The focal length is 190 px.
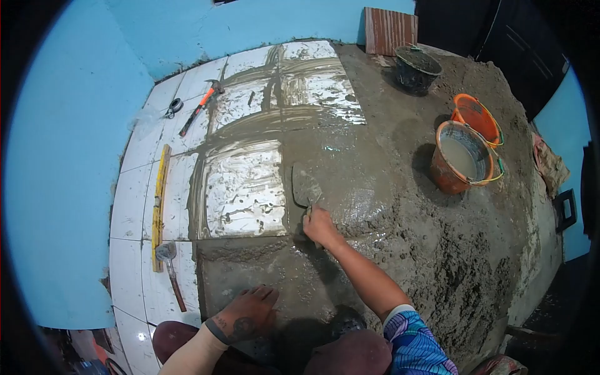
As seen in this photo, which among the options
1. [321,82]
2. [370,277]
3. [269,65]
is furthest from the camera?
[269,65]

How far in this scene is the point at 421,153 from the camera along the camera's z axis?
0.715m

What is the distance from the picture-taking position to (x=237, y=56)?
103.5 cm

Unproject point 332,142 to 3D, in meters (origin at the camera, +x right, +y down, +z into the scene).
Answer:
(0.118, -0.178, 0.716)

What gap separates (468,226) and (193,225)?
3.677ft

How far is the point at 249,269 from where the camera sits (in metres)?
0.619

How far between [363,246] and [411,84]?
2.741 feet

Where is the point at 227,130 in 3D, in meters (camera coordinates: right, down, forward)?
(-0.327, -0.259, 0.782)

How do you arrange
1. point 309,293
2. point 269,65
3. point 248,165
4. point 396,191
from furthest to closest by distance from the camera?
1. point 269,65
2. point 248,165
3. point 396,191
4. point 309,293

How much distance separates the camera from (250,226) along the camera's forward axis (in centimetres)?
63.1

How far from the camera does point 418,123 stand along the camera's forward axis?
30.00 inches

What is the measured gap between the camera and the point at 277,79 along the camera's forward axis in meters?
0.874

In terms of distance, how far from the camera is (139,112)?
94.5 centimetres

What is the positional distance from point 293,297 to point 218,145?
0.670 m

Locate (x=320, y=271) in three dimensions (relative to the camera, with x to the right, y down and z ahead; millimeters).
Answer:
(65, 271, 596)

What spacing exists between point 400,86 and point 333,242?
3.149 feet

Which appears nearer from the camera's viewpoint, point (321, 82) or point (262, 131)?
point (262, 131)

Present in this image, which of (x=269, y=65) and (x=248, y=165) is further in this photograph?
(x=269, y=65)

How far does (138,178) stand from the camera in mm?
764

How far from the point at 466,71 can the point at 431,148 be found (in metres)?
0.729

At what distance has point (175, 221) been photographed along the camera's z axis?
0.661m

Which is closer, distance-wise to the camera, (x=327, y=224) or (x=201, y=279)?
(x=327, y=224)

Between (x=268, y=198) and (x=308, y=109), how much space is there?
1.390 feet
